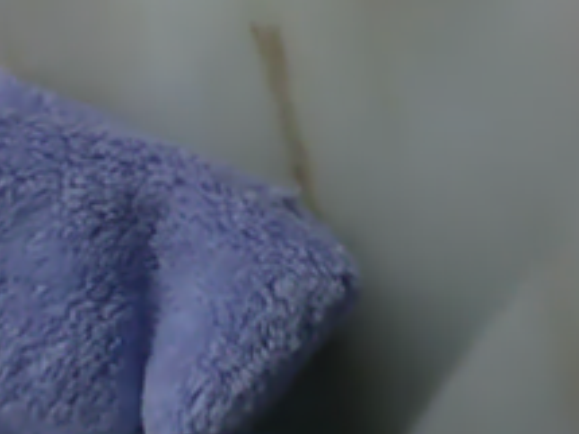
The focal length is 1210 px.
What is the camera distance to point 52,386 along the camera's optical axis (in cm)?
20.3

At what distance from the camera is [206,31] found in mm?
289

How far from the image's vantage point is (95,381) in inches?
7.98

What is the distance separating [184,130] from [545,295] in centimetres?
9.2

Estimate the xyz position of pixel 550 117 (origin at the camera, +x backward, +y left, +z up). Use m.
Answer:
(-0.290, -0.061, 0.024)

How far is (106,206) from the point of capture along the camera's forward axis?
209 mm

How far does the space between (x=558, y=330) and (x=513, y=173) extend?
0.122 feet

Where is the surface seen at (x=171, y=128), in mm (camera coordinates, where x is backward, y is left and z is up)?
(-290, 28, 21)

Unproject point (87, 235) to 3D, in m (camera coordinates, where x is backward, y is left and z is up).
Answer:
(-0.207, 0.035, -0.003)

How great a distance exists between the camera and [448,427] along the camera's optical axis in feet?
0.951

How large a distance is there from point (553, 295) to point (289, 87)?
78 millimetres

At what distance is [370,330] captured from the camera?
0.950ft

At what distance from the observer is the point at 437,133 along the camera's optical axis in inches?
11.40

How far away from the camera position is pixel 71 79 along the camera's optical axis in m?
0.289

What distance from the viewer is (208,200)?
0.208 meters
